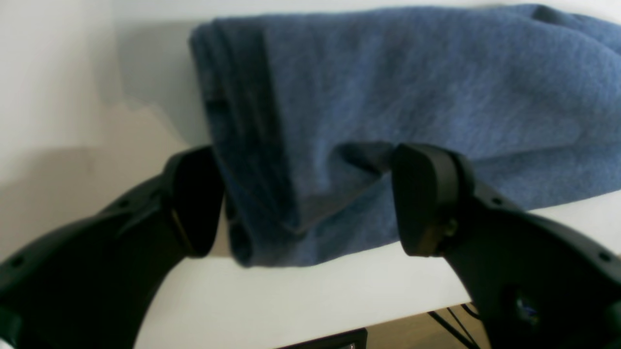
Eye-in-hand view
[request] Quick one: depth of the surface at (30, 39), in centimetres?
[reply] Roughly 9 centimetres from the viewpoint.
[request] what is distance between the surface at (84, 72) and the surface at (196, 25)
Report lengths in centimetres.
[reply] Just about 5 centimetres.
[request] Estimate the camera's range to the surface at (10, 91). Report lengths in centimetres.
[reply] Close to 9 centimetres.
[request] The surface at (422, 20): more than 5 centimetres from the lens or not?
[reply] Yes.
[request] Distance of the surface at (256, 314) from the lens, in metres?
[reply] Its depth is about 0.15 metres.
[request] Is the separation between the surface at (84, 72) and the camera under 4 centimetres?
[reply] No.
